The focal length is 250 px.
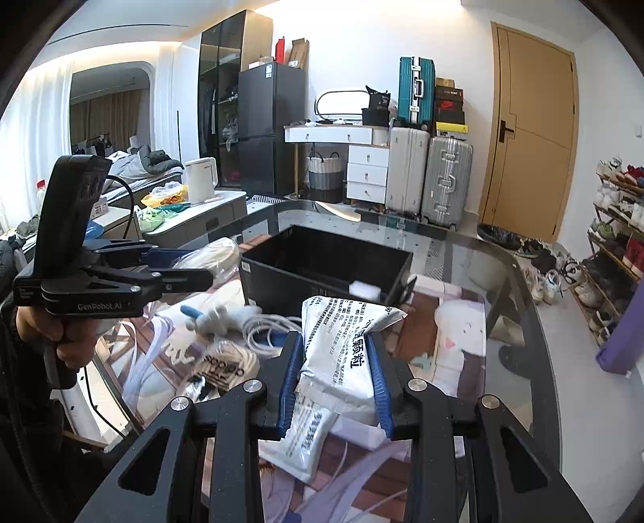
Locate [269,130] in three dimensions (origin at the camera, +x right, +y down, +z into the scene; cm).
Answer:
(-60.6, -139.5, 197.7)

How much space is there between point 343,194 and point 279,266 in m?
2.031

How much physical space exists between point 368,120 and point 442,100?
2.105ft

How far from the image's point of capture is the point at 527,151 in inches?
59.01

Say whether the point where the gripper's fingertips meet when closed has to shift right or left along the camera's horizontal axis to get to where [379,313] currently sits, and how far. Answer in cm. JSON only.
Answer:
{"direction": "right", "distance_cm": 2.3}

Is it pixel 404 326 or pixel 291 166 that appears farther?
pixel 291 166

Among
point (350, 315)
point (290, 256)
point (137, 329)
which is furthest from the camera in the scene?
point (290, 256)

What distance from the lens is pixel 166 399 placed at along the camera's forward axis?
6.95 inches

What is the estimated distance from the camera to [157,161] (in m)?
1.463

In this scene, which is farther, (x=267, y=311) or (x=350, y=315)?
(x=267, y=311)

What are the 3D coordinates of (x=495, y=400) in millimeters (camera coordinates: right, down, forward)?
(55, 42, 64)

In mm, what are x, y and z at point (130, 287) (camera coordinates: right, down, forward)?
(-126, 5, 115)

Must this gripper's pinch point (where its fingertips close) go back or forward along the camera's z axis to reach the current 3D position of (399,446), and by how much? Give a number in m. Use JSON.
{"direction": "forward", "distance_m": 0.033}

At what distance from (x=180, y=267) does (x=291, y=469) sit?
18.9 cm

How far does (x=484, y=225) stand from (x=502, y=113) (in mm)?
1399

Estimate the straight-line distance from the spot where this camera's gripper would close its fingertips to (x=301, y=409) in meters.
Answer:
0.099

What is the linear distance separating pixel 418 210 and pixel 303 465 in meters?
1.986

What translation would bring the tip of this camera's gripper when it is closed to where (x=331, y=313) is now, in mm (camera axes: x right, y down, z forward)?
(-3, -18, 4)

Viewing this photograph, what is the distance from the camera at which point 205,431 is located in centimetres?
6.2

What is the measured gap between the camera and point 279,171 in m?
2.221

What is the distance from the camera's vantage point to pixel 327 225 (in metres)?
0.606

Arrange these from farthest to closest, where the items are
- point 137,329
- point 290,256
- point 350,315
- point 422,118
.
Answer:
1. point 422,118
2. point 290,256
3. point 137,329
4. point 350,315

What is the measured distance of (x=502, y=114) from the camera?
4.722ft

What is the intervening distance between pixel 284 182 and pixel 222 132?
1.084 meters

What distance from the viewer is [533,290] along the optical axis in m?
1.017

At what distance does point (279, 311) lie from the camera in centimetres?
27.2

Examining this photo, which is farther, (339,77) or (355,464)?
(339,77)
